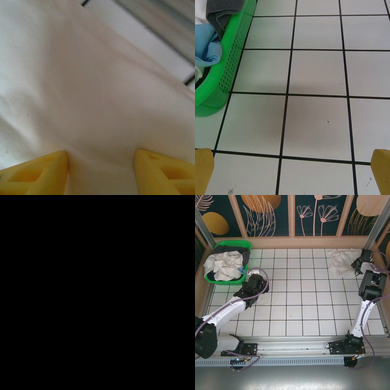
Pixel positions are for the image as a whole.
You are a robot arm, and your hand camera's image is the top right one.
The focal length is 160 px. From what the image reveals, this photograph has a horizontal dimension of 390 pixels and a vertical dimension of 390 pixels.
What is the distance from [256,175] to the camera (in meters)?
0.216

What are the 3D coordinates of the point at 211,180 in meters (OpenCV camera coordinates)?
(-0.112, 0.114, 0.217)

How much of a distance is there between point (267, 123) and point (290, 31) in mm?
204

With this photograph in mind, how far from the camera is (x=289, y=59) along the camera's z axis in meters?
0.305

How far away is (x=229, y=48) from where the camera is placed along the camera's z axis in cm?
20.0

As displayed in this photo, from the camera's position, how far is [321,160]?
220mm

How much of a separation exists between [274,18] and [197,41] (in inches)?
8.74

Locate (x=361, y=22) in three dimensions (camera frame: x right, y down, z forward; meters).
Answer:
(0.144, -0.158, 0.337)

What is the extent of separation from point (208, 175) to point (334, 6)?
0.399 meters

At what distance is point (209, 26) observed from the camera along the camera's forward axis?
0.630ft

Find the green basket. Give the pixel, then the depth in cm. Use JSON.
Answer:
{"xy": [229, 69], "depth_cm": 25.7}

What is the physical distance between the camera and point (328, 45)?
31.4 cm

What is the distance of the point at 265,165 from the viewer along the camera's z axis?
22.1 cm

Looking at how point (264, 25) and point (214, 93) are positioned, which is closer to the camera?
point (214, 93)

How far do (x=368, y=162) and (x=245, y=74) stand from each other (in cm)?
24.3

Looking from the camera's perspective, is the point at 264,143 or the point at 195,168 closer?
the point at 195,168

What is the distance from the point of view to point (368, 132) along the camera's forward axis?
0.233 m

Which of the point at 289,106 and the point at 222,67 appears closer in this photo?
the point at 222,67
